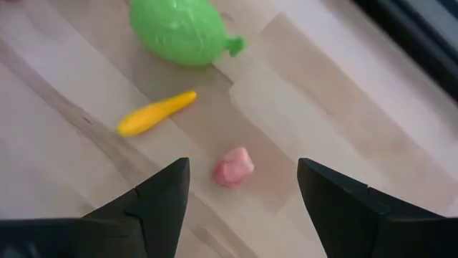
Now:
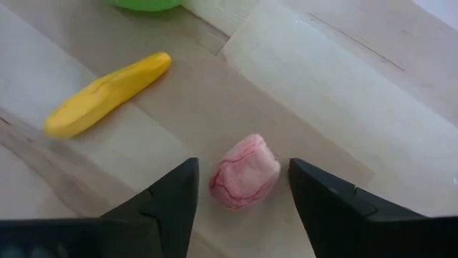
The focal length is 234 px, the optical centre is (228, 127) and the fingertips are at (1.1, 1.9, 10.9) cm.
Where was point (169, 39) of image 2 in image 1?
[196, 81]
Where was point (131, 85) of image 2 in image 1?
[171, 109]
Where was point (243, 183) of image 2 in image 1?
[232, 174]
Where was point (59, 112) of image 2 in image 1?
[128, 121]
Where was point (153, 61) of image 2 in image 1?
[187, 97]
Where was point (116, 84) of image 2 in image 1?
[162, 108]
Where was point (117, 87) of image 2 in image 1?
[162, 110]
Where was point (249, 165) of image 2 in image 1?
[236, 165]
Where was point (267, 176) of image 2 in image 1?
[246, 172]
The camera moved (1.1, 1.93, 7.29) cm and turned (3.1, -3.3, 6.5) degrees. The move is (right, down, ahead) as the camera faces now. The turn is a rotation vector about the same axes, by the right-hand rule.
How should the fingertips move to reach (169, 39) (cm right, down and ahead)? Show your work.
Same point in image 1: (196, 81)
Lens distortion: small
Without the rotation = (196, 81) rotated by (-3.1, 3.3, -6.5) degrees = (206, 97)
Disparity in y = 97 - 39 = 58 px
Pixels from centre = 97 - 127 = -30 px
Depth = (focal length × move down - pixels from centre × move ahead) / disparity = (234 × 1.93 - (-30) × 7.29) / 58 = (451.62 - (-218.7)) / 58 = 670.32 / 58 = 11.6 cm
Right of the camera = (x - centre x) × depth / focal length = (169 - 228) × 11.6 / 234 = -2.9 cm
Down from the camera = (y - centre y) × depth / focal length = (39 - 127) × 11.6 / 234 = -4.4 cm
Offset = (right, down, depth) - fingertips = (-2.9, -4.4, 11.6) - (1.1, 1.9, 10.9) = (-4.0, -6.3, 0.7) cm
Is that point where the fingertips would close? no
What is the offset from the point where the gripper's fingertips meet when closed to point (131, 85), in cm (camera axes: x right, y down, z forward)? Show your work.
Same point in image 1: (171, 109)
Lens distortion: small
Without the rotation = (171, 109) rotated by (-3.1, 3.3, -6.5) degrees = (184, 128)
Disparity in x = 184 - 131 = 53 px
Pixels from centre = 184 - 228 = -44 px
Depth = (focal length × move right - pixels from centre × move ahead) / disparity = (234 × 1.1 - (-44) × 7.29) / 53 = (257.4 - (-320.76)) / 53 = 578.16 / 53 = 10.9 cm
Right of the camera = (x - centre x) × depth / focal length = (131 - 228) × 10.9 / 234 = -4.5 cm
Down from the camera = (y - centre y) × depth / focal length = (85 - 127) × 10.9 / 234 = -2.0 cm
Offset = (right, down, depth) - fingertips = (-4.5, -2.0, 10.9) - (1.1, 1.9, 10.9) = (-5.6, -3.9, 0.0) cm
Is that point where the fingertips would close? no
